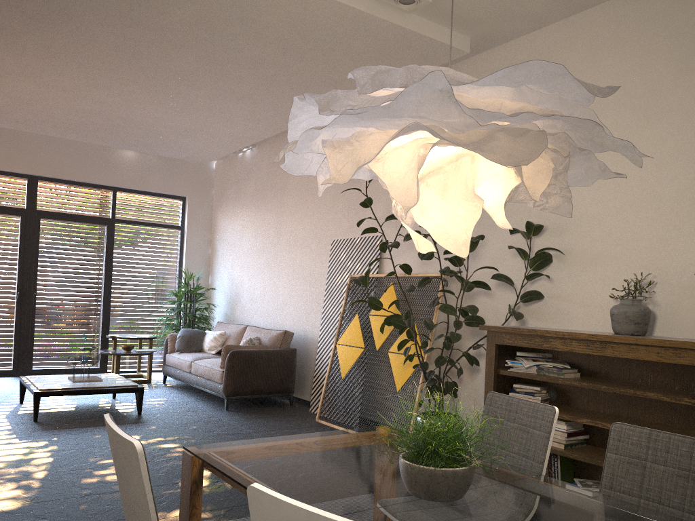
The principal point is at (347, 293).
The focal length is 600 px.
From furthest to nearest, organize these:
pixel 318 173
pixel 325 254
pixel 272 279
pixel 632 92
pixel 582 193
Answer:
pixel 272 279, pixel 325 254, pixel 582 193, pixel 632 92, pixel 318 173

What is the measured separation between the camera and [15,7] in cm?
457

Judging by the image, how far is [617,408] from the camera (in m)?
4.08

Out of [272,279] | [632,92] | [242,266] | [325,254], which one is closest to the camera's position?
[632,92]

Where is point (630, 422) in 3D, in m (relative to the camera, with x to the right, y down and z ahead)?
(1.80, 0.82, 3.82)

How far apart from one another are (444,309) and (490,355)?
1.61 feet

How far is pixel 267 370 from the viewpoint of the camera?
7.04 m

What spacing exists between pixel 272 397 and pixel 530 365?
4295 millimetres

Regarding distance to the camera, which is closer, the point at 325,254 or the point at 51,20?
the point at 51,20

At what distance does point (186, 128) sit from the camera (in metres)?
7.72

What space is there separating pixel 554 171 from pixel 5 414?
19.9 feet

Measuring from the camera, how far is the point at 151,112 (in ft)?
23.3

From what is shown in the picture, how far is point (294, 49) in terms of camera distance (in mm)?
5116

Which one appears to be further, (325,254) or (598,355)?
(325,254)

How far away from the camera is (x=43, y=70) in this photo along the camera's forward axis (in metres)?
5.88

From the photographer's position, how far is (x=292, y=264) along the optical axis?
7.86 meters

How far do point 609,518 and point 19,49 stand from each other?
5938mm

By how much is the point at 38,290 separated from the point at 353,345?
17.4 ft

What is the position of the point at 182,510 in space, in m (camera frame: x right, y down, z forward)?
(-0.62, 0.82, 2.28)

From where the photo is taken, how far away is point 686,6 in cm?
386

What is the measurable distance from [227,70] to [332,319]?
285 centimetres

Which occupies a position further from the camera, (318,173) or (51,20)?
(51,20)

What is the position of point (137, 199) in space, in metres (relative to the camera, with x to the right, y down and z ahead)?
(-3.36, -1.50, 9.62)
